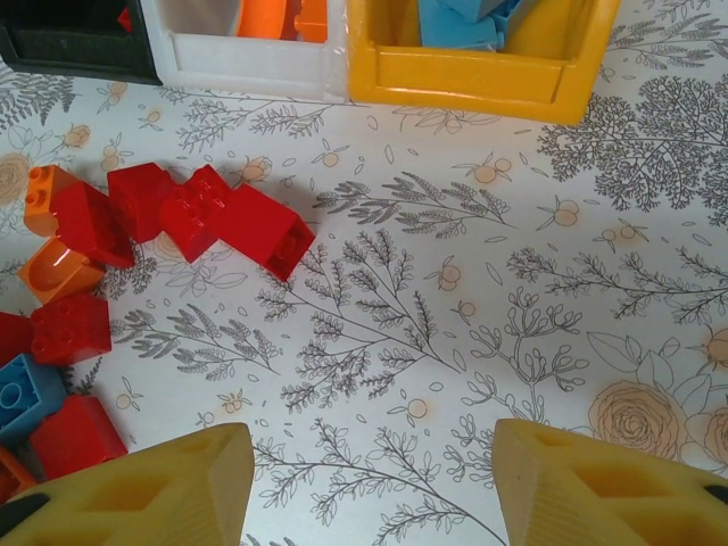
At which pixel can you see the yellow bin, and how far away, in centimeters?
478,74, 22cm
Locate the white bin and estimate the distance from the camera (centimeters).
250,74, 25cm
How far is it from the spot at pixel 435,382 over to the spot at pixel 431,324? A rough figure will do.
Best guess: 3cm.
